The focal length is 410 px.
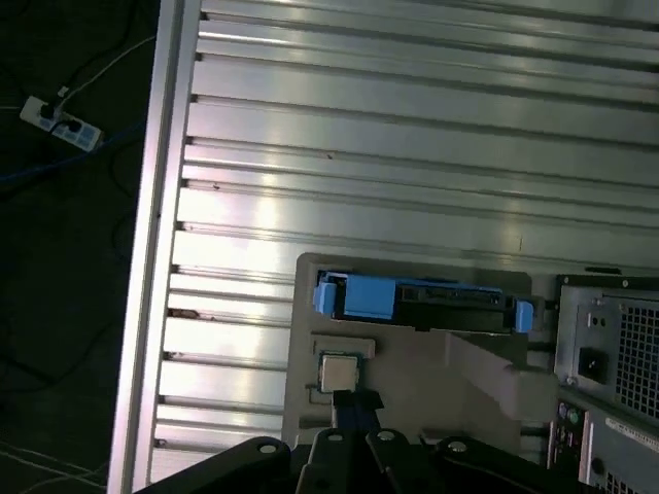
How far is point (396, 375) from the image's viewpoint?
0.37 m

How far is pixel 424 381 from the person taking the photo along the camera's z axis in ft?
1.21

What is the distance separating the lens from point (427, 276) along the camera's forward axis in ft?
1.22

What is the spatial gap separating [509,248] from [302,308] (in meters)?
0.20

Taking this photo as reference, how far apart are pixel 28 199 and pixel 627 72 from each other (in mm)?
1401

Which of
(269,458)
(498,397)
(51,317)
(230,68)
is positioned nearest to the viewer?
(269,458)

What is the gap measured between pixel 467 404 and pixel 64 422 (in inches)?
49.12

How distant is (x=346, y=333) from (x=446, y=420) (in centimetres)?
12.1

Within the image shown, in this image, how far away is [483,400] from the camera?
0.37 m

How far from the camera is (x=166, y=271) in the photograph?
1.221 ft

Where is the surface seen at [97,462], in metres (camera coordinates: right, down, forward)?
(-0.670, 0.609, 1.172)

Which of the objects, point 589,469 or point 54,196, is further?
point 54,196

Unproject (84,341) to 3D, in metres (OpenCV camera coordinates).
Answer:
(-0.703, 0.255, 1.170)

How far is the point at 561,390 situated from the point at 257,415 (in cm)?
27.3

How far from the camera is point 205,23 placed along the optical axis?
0.38 m

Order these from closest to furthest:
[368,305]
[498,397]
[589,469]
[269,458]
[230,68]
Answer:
[269,458], [368,305], [498,397], [589,469], [230,68]

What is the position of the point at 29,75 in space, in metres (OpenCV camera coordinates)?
(-0.884, -0.526, 1.193)

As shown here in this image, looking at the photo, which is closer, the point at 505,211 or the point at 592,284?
the point at 592,284

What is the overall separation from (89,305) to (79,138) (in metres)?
0.49

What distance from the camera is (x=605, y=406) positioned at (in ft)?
1.03

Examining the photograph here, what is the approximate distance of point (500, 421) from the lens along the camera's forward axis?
1.217 ft

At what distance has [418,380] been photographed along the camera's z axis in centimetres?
36.8

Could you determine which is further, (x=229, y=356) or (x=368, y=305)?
(x=229, y=356)
